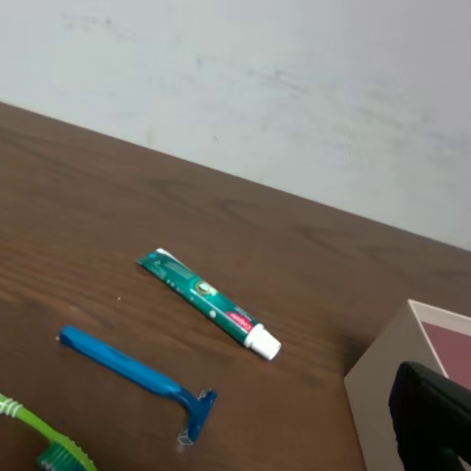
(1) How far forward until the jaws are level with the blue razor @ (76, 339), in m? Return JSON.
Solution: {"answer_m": 0.161}
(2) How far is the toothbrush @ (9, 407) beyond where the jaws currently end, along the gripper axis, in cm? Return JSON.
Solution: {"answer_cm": 10.6}
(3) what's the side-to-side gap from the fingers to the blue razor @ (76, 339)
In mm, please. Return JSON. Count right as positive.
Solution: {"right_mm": -71}
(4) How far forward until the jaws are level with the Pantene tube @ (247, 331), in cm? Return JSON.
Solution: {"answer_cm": 19.9}
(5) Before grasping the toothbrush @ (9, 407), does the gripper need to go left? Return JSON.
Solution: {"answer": true}
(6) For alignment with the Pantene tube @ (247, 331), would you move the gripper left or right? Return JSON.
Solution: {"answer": "right"}
